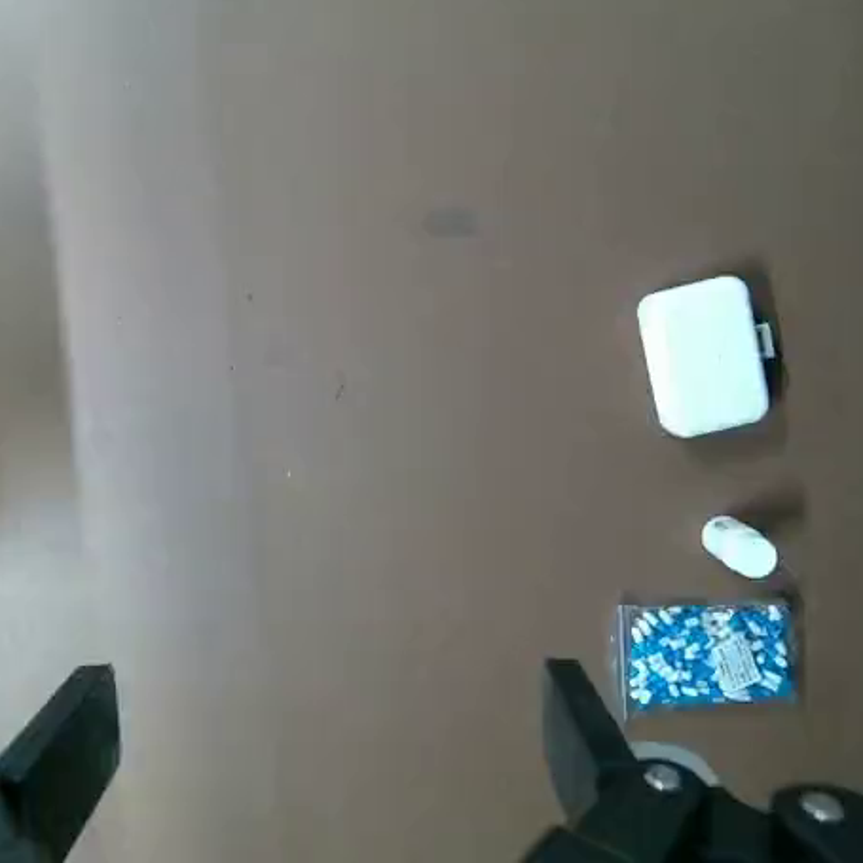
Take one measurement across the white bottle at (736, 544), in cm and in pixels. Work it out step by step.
Actual size ≈ 5.9 cm
Edges: (708, 523), (772, 571)
Apparent size = √((772 − 708)² + (571 − 523)²) = 80 px
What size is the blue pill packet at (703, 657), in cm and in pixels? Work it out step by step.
Actual size ≈ 13.5 cm
Edges: (619, 661), (793, 654)
Apparent size = √((793 − 619)² + (661 − 654)²) = 174 px
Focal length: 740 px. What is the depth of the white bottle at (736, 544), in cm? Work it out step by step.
Distance = focal length × actual size ÷ apparent size = 740 × 5.9 ÷ 80 = 54.6 cm
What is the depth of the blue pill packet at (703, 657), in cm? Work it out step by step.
Distance = focal length × actual size ÷ apparent size = 740 × 13.5 ÷ 174 = 57.4 cm
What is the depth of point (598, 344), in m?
0.56
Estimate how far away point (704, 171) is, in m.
0.54
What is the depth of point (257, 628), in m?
0.59
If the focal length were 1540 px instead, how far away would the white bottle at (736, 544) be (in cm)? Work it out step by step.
Distance = focal length × actual size ÷ apparent size = 1540 × 5.9 ÷ 80 = 113.6 cm
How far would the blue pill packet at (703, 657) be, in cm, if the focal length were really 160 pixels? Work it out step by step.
Distance = focal length × actual size ÷ apparent size = 160 × 13.5 ÷ 174 = 12.4 cm
